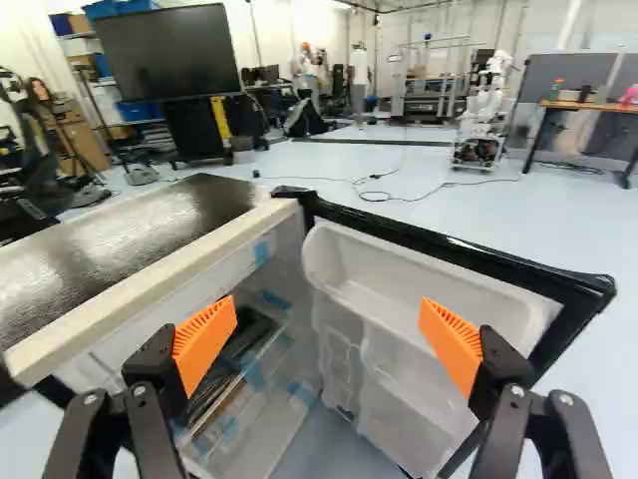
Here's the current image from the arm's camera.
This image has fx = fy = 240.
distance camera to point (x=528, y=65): 2.45 meters
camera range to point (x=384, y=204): 2.28 meters
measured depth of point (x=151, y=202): 0.52 meters
